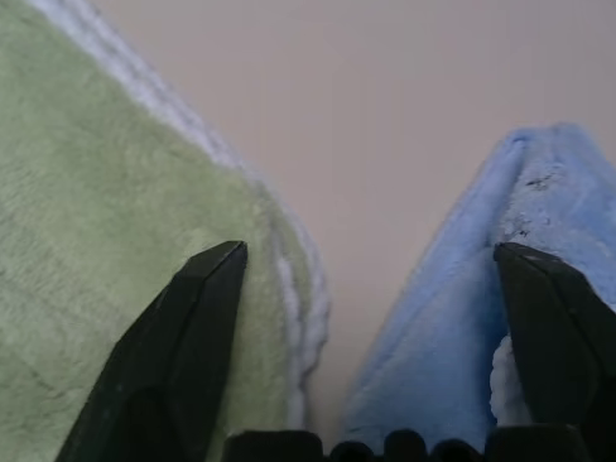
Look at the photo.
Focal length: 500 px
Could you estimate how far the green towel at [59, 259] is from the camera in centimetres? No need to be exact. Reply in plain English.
14 centimetres from the camera.
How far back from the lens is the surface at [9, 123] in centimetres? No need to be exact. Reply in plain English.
15 centimetres, roughly.
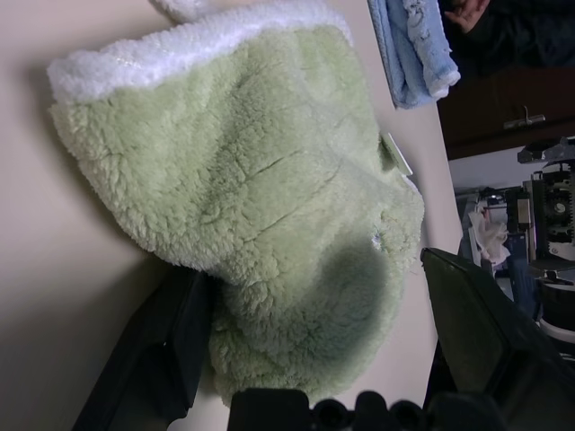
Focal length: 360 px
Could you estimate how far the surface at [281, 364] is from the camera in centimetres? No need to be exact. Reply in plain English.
11 centimetres from the camera.
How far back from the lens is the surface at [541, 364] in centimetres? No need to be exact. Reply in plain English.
7 centimetres, roughly.
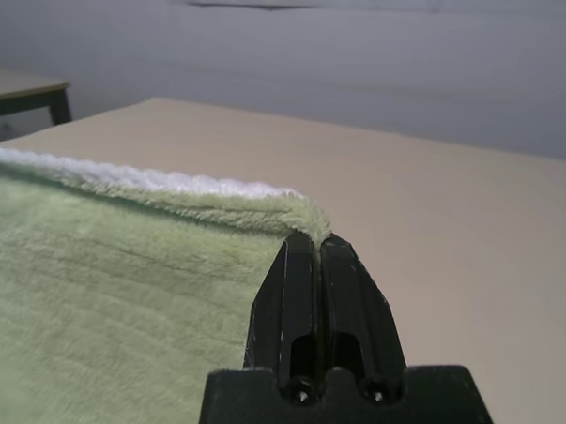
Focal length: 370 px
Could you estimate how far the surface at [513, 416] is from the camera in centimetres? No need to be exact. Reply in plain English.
27 centimetres from the camera.
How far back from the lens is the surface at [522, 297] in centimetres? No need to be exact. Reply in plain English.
40 centimetres, roughly.
